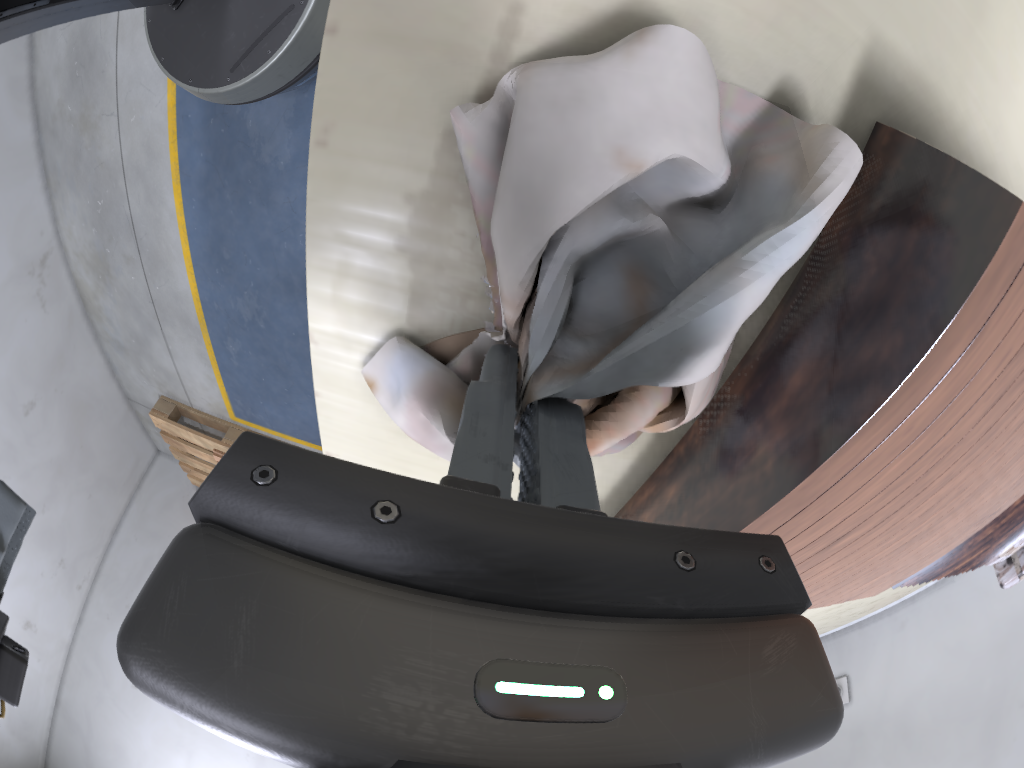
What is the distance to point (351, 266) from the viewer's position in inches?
5.17

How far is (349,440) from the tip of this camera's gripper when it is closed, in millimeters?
111

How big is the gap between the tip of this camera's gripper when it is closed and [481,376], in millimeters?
24

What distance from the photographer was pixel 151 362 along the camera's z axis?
4.964 ft

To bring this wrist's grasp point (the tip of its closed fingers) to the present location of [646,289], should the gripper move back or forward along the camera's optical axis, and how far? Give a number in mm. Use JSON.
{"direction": "back", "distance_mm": 37}

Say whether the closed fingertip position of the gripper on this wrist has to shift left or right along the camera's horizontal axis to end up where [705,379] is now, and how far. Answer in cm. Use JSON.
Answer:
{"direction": "right", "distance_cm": 5.8}

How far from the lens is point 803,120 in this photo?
7.9 centimetres

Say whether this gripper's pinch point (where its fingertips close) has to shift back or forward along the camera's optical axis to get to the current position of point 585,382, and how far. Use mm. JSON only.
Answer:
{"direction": "back", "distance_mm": 48}

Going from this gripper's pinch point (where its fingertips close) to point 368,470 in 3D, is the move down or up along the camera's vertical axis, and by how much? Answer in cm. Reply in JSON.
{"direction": "down", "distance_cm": 1.8}

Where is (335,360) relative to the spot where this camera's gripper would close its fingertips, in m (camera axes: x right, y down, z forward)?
(-0.079, -0.006, 0.012)

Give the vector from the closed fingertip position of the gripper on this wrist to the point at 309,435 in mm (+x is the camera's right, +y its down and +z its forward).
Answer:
(-947, 244, 1590)

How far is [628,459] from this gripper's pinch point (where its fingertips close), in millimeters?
80

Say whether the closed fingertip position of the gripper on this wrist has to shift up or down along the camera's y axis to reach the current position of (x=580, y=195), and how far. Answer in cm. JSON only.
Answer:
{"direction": "up", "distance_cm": 3.4}

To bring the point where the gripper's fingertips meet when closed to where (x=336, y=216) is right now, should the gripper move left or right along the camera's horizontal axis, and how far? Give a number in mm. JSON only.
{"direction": "left", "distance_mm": 60}

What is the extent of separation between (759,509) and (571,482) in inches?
2.87

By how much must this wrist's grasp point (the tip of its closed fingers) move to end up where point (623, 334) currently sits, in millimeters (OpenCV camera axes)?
(31, -11, -33)

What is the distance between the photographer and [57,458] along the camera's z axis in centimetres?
119.1

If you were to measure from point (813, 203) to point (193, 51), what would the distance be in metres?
1.002

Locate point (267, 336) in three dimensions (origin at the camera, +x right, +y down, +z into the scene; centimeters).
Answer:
(-90.1, -17.5, 132.1)

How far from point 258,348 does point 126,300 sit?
79.9cm
